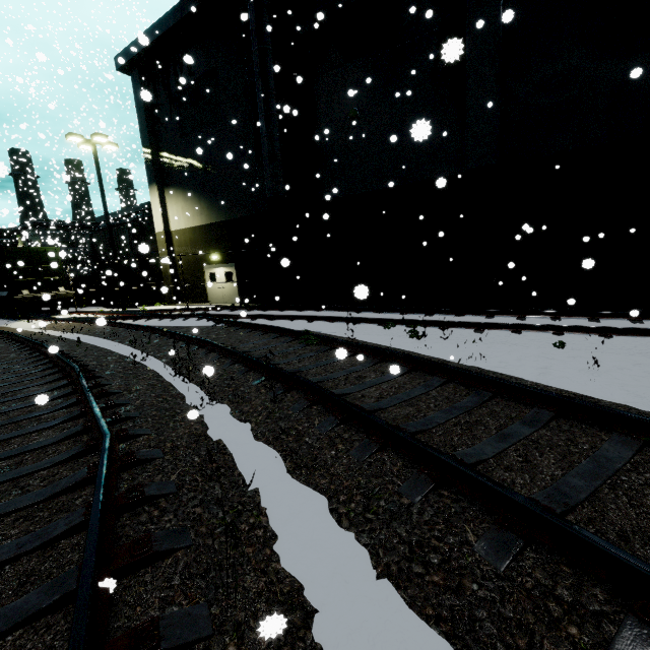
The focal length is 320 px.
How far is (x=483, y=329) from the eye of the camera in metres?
8.50

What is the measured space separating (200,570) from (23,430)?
4113mm

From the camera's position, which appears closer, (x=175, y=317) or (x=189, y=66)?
(x=175, y=317)

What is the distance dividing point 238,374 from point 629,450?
5.70 meters

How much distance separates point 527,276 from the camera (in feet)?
37.8

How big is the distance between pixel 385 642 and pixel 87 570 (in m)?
1.84

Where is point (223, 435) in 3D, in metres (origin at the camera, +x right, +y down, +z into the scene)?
(-1.34, 1.46, 4.30)

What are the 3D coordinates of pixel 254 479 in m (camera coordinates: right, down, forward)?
(-0.73, 1.60, 3.35)

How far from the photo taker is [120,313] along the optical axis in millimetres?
17469

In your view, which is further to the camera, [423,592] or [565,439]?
[565,439]

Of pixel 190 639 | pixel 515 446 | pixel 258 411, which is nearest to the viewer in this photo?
pixel 190 639

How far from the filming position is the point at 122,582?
87.2 inches

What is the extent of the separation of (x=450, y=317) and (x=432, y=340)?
9.07 feet

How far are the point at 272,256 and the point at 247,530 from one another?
15.5 m

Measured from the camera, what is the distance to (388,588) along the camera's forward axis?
214 cm

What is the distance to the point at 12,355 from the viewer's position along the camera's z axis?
31.2 feet

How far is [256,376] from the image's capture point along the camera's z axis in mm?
6164

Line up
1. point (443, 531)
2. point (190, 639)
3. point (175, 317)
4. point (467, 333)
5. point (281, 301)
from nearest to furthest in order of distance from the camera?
point (190, 639) < point (443, 531) < point (467, 333) < point (175, 317) < point (281, 301)

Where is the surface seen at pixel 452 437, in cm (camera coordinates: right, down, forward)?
(145, 127, 369)

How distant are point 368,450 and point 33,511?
3203 millimetres

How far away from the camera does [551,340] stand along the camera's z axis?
735cm

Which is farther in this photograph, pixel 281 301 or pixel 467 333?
pixel 281 301

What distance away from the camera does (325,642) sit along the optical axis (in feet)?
6.09
